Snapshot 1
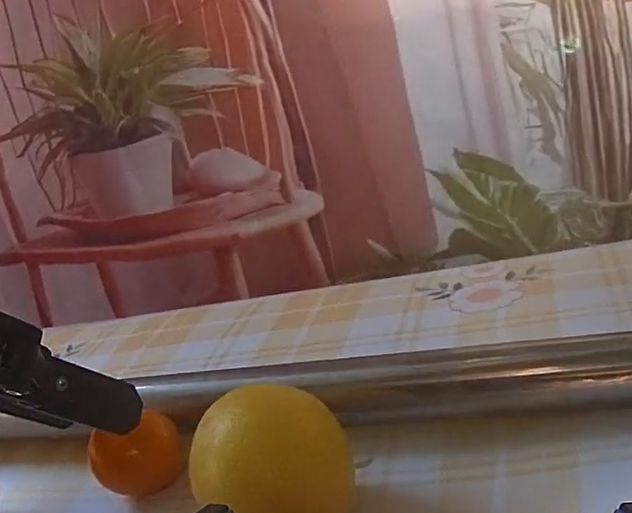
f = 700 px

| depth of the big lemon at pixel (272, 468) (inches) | 7.9 |
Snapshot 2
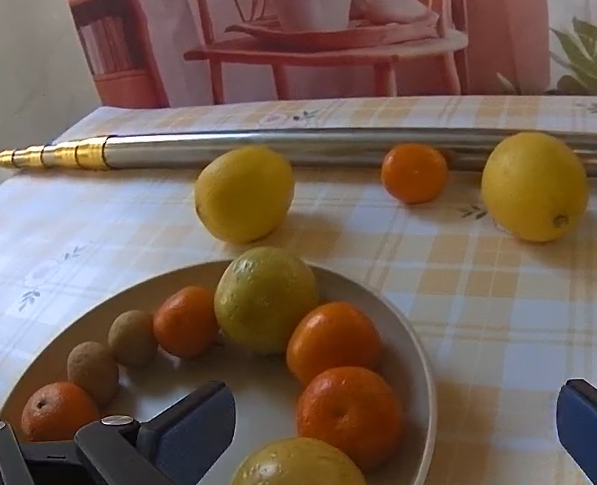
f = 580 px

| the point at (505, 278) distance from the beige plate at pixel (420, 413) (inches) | 4.2 |
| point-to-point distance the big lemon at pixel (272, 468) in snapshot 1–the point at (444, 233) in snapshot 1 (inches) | 20.2 |
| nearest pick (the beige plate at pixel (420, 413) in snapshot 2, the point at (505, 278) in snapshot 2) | beige plate at pixel (420, 413) in snapshot 2 |
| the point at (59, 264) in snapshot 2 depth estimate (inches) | 15.7 |
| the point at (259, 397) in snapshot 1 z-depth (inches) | 8.7 |
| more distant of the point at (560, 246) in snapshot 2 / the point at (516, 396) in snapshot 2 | point at (560, 246) in snapshot 2 |
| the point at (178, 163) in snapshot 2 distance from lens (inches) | 18.2 |
